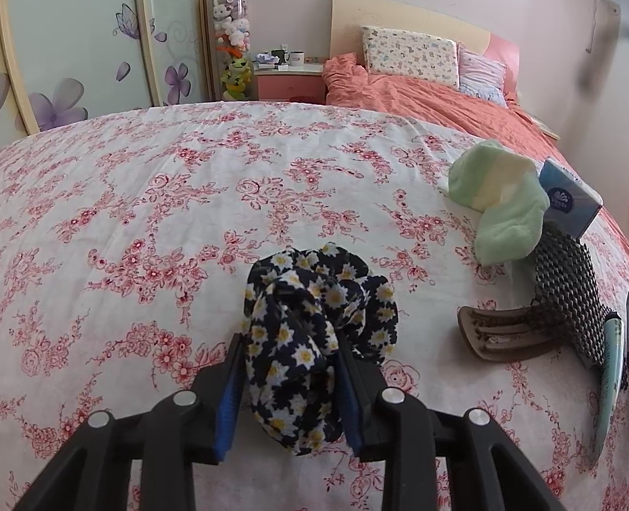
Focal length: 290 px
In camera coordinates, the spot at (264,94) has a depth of 1.631 meters.
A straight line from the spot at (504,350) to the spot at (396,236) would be 0.095 meters long.
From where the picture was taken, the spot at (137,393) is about 0.101 meters away.
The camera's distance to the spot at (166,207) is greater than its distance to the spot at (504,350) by 0.063 meters.
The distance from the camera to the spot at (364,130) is 0.292 meters.
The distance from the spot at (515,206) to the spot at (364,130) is 0.182 meters.
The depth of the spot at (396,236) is 0.180 meters.
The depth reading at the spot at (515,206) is 0.162 meters.
